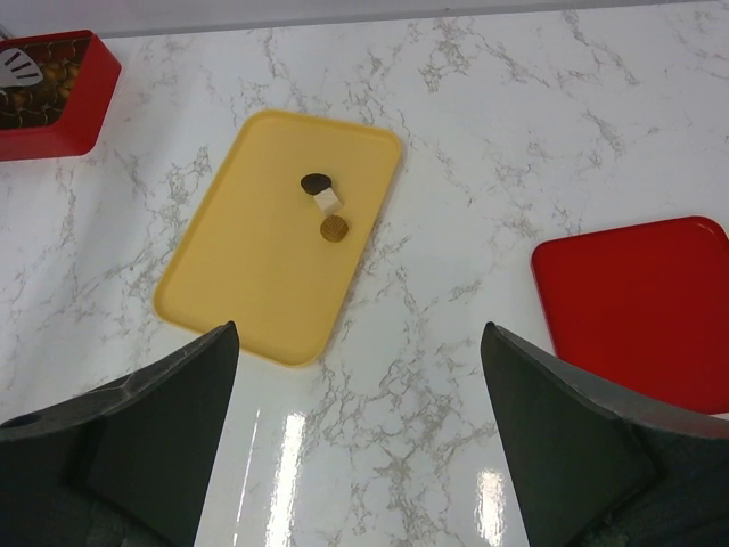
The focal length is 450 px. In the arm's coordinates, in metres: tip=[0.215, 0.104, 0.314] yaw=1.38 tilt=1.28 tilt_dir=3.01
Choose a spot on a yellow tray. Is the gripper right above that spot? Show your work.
Yellow tray: at (254, 262)
Spot straight below the gripper: (419, 419)
Offset right in the image ≈ -0.182 m
Offset up in the image ≈ 0.178 m
Image right, in the arm's axes = (cos(yaw), sin(yaw)) = (cos(1.38), sin(1.38)) = (0.190, 0.982)
Image up, in the arm's axes = (-sin(yaw), cos(yaw)) = (-0.982, 0.190)
Move = offset right * image right + offset up * image up = -0.182 * (0.190, 0.982) + 0.178 * (-0.982, 0.190) = (-0.209, -0.145) m
New position = tip + move = (0.215, 0.104) + (-0.209, -0.145) = (0.006, -0.041) m
Length of the move = sqrt((-0.209)^2 + (-0.145)^2) = 0.254 m
Lined up (within 0.02 m)? 0.254 >= 0.02, so no
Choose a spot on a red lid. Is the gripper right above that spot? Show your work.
Red lid: at (633, 295)
Spot straight below the gripper: (419, 419)
Offset right in the image ≈ 0.212 m
Offset up in the image ≈ 0.108 m
Image right, in the arm's axes = (cos(yaw), sin(yaw)) = (cos(1.38), sin(1.38)) = (0.190, 0.982)
Image up, in the arm's axes = (-sin(yaw), cos(yaw)) = (-0.982, 0.190)
Move = offset right * image right + offset up * image up = 0.212 * (0.190, 0.982) + 0.108 * (-0.982, 0.190) = (-0.066, 0.229) m
New position = tip + move = (0.215, 0.104) + (-0.066, 0.229) = (0.149, 0.333) m
Length of the move = sqrt((-0.066)^2 + 0.229^2) = 0.238 m
Lined up (within 0.02 m)? 0.238 >= 0.02, so no
